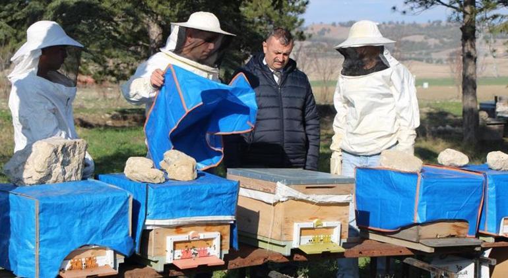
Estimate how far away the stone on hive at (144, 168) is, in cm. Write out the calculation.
Opposite edges: (124, 169), (165, 177)
Actual size ≈ 19.9 cm
Apparent size = sqrt((165 - 124)^2 + (177 - 169)^2) = 42 px
Focal length ≈ 690 px
Depth = focal length * actual size / apparent size = 690 * 19.9 / 42 = 326.9 cm
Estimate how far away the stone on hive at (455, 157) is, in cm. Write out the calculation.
Opposite edges: (437, 157), (469, 160)
Actual size ≈ 21.8 cm
Apparent size = sqrt((469 - 437)^2 + (160 - 157)^2) = 32 px
Depth = focal length * actual size / apparent size = 690 * 21.8 / 32 = 470.1 cm
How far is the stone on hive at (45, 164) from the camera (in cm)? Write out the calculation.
Opposite edges: (4, 164), (86, 157)
Actual size ≈ 38.5 cm
Apparent size = sqrt((86 - 4)^2 + (164 - 157)^2) = 82 px
Depth = focal length * actual size / apparent size = 690 * 38.5 / 82 = 324.0 cm
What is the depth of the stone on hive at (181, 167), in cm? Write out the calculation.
Opposite edges: (160, 164), (196, 164)
Actual size ≈ 17.8 cm
Apparent size = 196 - 160 = 36 px
Depth = focal length * actual size / apparent size = 690 * 17.8 / 36 = 341.2 cm
